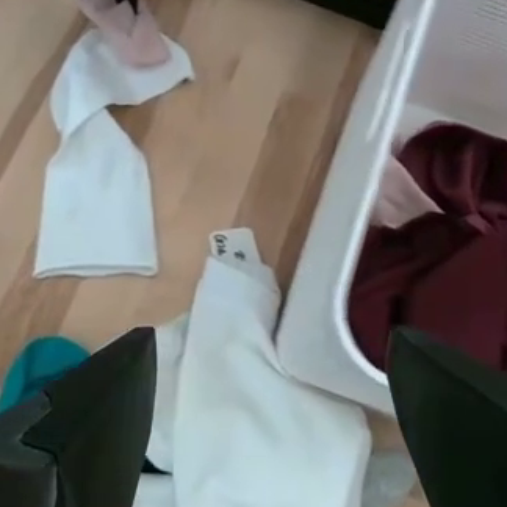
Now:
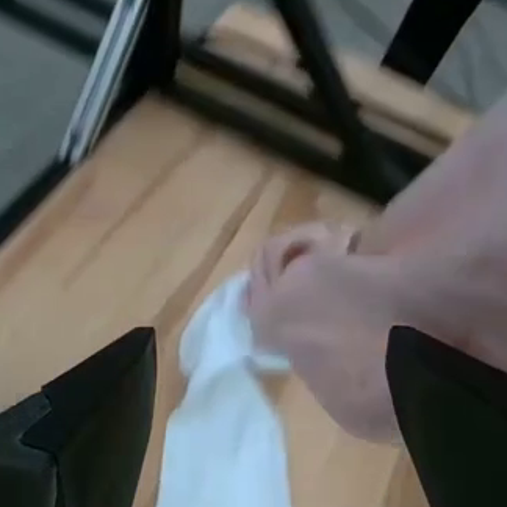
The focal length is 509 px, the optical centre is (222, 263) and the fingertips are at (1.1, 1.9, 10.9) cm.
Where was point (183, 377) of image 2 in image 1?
[57, 130]
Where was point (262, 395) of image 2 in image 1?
[125, 136]
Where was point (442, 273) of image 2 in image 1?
out of view
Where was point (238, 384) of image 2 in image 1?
[103, 128]
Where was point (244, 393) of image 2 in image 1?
[109, 136]
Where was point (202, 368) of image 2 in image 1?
[70, 119]
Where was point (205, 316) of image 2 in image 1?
[67, 74]
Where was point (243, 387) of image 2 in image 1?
[108, 131]
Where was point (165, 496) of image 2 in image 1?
[46, 217]
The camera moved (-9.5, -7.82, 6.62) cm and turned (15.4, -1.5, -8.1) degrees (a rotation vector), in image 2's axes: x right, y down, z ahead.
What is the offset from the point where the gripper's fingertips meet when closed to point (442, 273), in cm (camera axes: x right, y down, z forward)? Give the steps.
Same point in image 1: out of view, so can't triangulate
Estimated depth ~ 11.4 cm
Right of the camera = (x - centre x) * depth / focal length = (442 - 222) * 11.4 / 509 = 4.9 cm
Down from the camera = (y - centre y) * depth / focal length = (273 - 263) * 11.4 / 509 = 0.2 cm
Offset = (right, down, depth) - fingertips = (4.9, 0.2, 11.4) - (1.1, 1.9, 10.9) = (3.8, -1.7, 0.5) cm
Between the fingers? maybe
